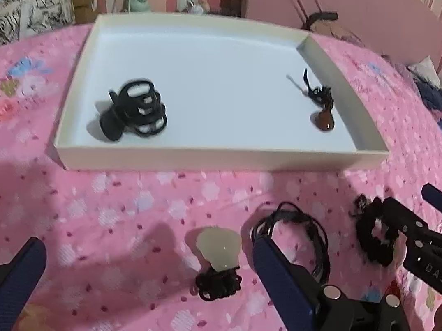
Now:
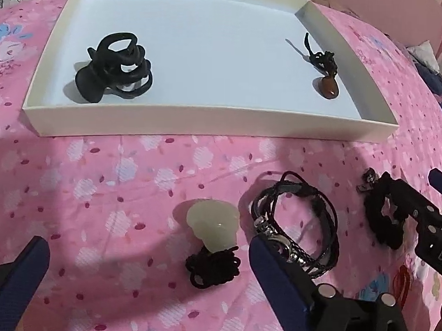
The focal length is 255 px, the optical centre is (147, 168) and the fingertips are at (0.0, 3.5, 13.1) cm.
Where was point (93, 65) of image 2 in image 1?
[114, 109]
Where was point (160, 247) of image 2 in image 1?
[174, 267]
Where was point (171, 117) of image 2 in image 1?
[183, 156]
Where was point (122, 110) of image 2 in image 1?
[141, 150]
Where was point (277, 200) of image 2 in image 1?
[274, 226]
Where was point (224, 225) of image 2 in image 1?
[228, 248]
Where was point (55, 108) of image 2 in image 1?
[82, 147]
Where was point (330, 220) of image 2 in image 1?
[322, 243]
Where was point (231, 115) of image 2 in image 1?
[235, 154]
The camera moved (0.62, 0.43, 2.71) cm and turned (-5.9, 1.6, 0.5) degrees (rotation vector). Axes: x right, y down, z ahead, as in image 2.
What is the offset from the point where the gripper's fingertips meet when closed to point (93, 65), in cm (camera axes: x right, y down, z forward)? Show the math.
Match in image 1: (114, 109)
Lens distortion: too large to triangulate
Depth by eye ≈ 16.7 cm
Right of the camera ≈ -3.9 cm
Down from the camera ≈ -7.3 cm
Offset = (right, down, depth) - fingertips = (-3.9, -7.3, 16.7) - (0.0, 3.5, 13.1) = (-3.9, -10.8, 3.6) cm
Would the fingertips close on that exact spot? no
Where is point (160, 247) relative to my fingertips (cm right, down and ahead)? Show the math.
Match in image 1: (174, 267)
Lens distortion: too large to triangulate
Depth by eye ≈ 14.0 cm
Right of the camera ≈ 0.8 cm
Down from the camera ≈ 4.5 cm
Offset = (right, down, depth) - fingertips = (0.8, 4.5, 14.0) - (0.0, 3.5, 13.1) = (0.8, 1.0, 0.9) cm
Would the fingertips close on that exact spot? maybe
